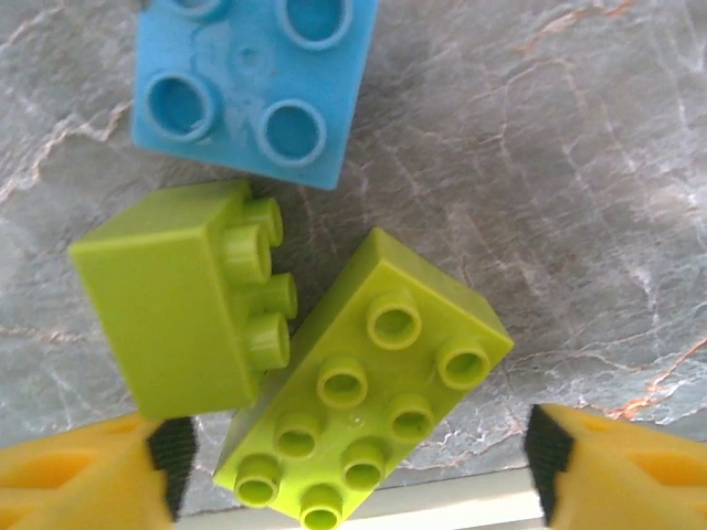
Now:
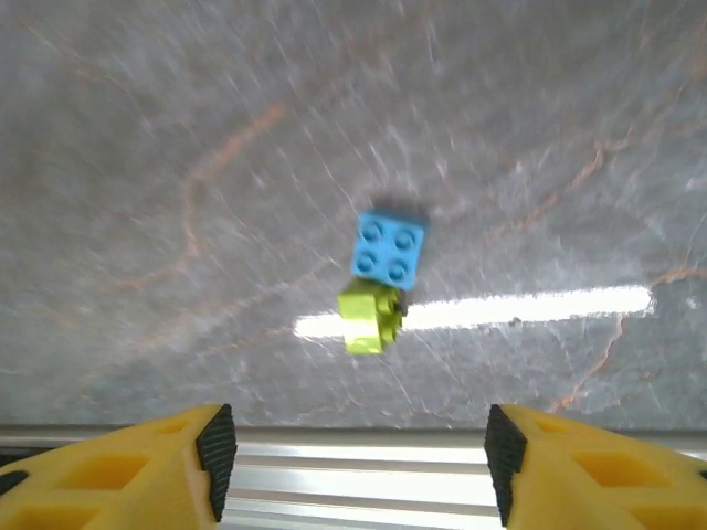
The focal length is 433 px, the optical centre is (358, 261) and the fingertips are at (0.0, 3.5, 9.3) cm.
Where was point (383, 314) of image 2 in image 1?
[241, 282]
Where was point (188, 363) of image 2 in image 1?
out of view
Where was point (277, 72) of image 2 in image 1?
out of view
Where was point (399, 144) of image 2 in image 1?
out of view
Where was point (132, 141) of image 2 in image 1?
out of view
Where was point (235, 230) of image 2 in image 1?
out of view
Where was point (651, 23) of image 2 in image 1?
out of view
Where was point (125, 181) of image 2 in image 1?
out of view
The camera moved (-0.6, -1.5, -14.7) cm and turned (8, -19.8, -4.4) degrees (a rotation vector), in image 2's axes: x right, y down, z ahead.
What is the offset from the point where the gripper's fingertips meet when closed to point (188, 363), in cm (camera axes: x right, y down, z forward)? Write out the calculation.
Match in image 1: out of view, so can't triangulate
Estimated depth ≈ 29.6 cm
Right of the camera = (x - centre x) * depth / focal length = (188 - 358) * 29.6 / 433 = -11.6 cm
Down from the camera = (y - centre y) * depth / focal length = (363 - 261) * 29.6 / 433 = 7.0 cm
From the fingertips = (right, down, depth) - fingertips = (-11.6, 7.0, 29.6) - (0.0, 3.5, 9.3) = (-11.6, 3.5, 20.3) cm
Between the fingers? no
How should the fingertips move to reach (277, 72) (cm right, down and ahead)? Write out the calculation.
Match in image 1: out of view, so can't triangulate
Estimated depth ≈ 22.2 cm
Right of the camera = (x - centre x) * depth / focal length = (277 - 358) * 22.2 / 433 = -4.2 cm
Down from the camera = (y - centre y) * depth / focal length = (72 - 261) * 22.2 / 433 = -9.7 cm
From the fingertips = (right, down, depth) - fingertips = (-4.2, -9.7, 22.2) - (0.0, 3.5, 9.3) = (-4.2, -13.2, 12.9) cm
Between the fingers? no
